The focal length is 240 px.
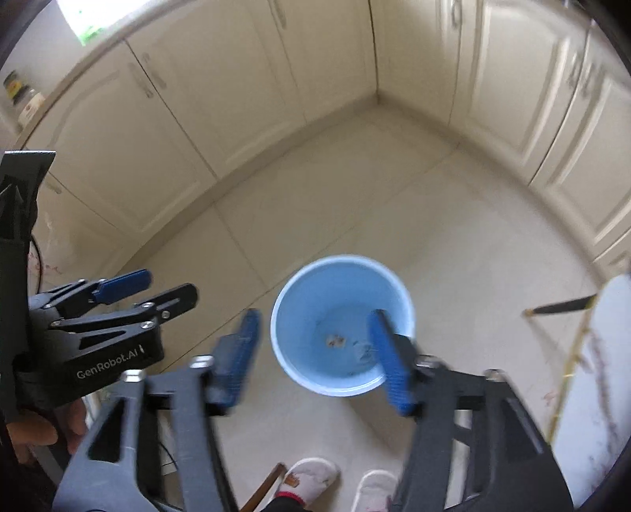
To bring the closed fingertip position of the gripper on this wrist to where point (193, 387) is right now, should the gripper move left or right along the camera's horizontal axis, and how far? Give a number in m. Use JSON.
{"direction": "left", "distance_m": 0.039}

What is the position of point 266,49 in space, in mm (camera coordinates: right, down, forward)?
(-146, -650, 567)

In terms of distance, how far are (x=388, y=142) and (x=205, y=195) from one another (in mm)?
728

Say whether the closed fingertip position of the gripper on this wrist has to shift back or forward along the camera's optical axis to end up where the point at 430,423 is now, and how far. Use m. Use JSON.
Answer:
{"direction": "back", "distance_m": 0.080}

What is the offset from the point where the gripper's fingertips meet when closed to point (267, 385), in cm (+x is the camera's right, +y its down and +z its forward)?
(-11.4, 29.4, 40.7)

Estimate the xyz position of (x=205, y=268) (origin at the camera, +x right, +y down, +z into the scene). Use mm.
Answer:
(-349, 52, 740)

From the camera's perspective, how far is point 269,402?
513 millimetres

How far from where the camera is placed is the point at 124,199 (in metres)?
0.635

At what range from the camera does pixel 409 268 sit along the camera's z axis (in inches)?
23.76

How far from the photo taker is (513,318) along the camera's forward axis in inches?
18.18

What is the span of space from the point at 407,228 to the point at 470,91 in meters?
0.547

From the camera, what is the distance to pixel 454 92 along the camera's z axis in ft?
2.033

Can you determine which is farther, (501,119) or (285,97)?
(285,97)

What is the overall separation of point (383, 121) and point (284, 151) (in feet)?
1.462

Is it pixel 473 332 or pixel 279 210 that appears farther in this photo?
pixel 279 210

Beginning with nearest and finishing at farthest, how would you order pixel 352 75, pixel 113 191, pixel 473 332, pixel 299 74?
1. pixel 473 332
2. pixel 113 191
3. pixel 299 74
4. pixel 352 75

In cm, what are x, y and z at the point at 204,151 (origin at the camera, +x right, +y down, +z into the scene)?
(-37.2, -34.8, 72.7)

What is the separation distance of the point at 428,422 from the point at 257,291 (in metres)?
0.648

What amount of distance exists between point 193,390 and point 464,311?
24.65 inches

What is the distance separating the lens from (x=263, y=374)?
551 millimetres

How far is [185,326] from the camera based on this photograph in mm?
658

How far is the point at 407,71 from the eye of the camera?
28.20 inches

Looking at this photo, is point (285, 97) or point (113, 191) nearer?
point (113, 191)

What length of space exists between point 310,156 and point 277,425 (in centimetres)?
89.0

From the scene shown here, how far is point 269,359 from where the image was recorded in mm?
566

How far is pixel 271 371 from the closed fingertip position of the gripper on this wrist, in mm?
506

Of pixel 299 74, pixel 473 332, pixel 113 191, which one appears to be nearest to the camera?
pixel 473 332
